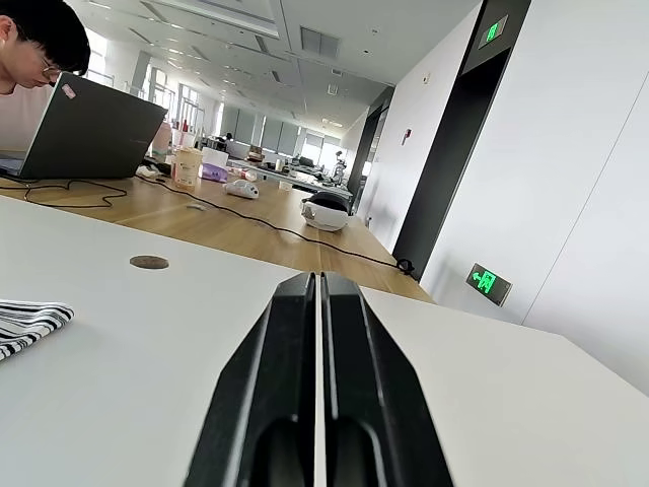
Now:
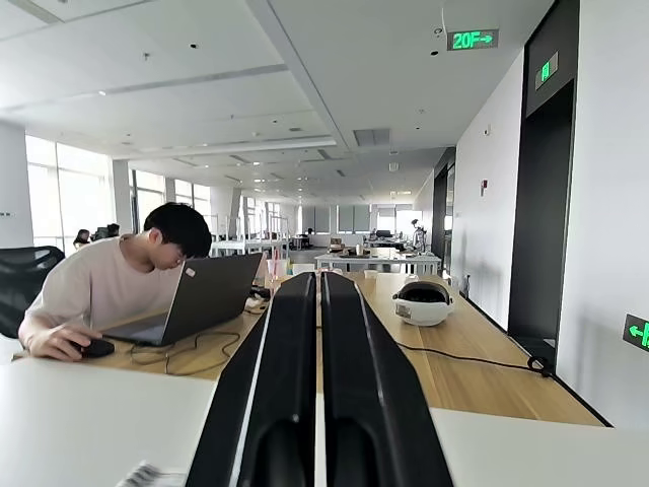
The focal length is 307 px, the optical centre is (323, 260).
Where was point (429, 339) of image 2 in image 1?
[325, 238]
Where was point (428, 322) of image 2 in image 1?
[327, 226]
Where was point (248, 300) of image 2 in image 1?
[142, 168]
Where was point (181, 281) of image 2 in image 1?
[53, 100]
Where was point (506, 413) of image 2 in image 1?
[370, 287]
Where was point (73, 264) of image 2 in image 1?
out of view
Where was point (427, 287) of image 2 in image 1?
[334, 199]
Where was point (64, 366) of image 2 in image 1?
out of view
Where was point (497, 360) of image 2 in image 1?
[374, 258]
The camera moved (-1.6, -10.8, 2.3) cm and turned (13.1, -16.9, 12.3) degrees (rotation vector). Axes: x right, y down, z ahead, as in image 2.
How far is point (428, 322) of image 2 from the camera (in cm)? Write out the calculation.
Match in image 1: (327, 226)
Lens distortion: small
Without the rotation = (327, 226) rotated by (-13.1, 16.9, -12.3) degrees = (420, 286)
Parallax in y = 286 - 322 = -36 px
Pixels from centre = 286 - 260 = 26 px
Depth = (focal length * move down - pixels from centre * move ahead) / parallax = (307 * (-10.8) - 26 * 2.3) / (-36) = (-3315.6 - 59.8) / (-36) = -3375.4 / (-36) = 93.8 cm
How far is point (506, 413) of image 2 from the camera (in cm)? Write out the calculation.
Match in image 1: (370, 287)
Lens distortion: small
Without the rotation = (370, 287) rotated by (-13.1, 16.9, -12.3) degrees = (489, 344)
Parallax in y = 344 - 413 = -69 px
Pixels from centre = 344 - 260 = 84 px
Depth = (focal length * move down - pixels from centre * move ahead) / parallax = (307 * (-10.8) - 84 * 2.3) / (-69) = (-3315.6 - 193.2) / (-69) = -3508.8 / (-69) = 50.9 cm
